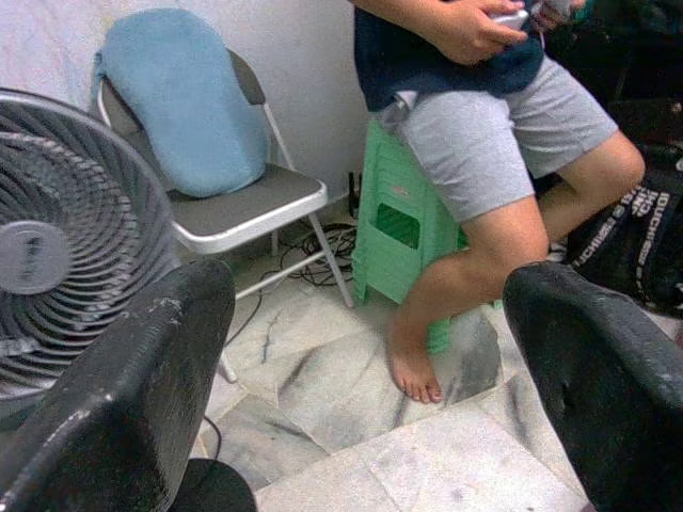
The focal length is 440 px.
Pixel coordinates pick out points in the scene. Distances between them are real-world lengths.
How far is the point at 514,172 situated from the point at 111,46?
0.876 metres

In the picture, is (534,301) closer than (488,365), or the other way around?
(534,301)

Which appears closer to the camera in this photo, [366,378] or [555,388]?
[555,388]

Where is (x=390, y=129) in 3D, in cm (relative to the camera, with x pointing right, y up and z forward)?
(9.1, 24.5, 84.1)

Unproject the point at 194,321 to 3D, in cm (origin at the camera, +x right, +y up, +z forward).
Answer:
(-2.6, -1.2, 7.6)

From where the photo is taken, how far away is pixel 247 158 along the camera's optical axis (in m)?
1.076

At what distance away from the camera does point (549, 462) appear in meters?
0.837

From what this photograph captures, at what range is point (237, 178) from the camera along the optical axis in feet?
3.482

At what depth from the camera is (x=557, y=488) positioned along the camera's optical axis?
0.799 meters

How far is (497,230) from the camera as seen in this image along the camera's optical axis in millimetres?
708

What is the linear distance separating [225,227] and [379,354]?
483 mm

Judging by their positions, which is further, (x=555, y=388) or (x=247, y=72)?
(x=247, y=72)

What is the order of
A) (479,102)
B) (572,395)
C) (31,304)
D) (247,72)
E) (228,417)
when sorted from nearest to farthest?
(572,395)
(31,304)
(479,102)
(228,417)
(247,72)

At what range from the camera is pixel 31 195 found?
1.222ft

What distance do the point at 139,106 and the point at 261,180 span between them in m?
0.317

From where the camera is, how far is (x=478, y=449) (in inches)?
34.20

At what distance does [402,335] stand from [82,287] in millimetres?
725

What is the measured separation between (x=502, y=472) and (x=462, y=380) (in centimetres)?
21.6

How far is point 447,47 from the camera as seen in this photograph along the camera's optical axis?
711 millimetres

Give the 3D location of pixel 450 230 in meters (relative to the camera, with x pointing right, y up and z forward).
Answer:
(0.226, 0.052, 0.912)

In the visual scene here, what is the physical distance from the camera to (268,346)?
3.701 feet

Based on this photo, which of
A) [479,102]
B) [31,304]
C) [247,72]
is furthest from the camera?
[247,72]

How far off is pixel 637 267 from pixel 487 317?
0.404 metres
